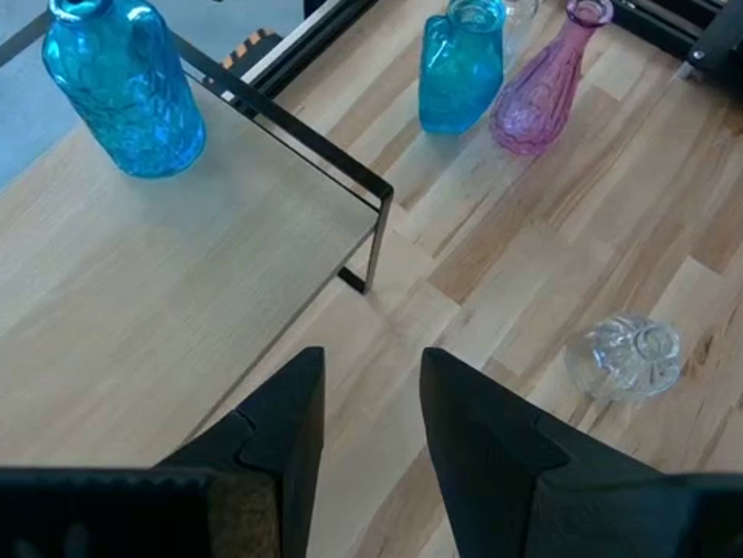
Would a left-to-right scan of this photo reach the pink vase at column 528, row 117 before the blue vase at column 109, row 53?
no
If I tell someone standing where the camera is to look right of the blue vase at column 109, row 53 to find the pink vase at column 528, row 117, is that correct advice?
yes
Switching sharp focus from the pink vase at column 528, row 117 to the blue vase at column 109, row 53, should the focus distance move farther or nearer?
nearer
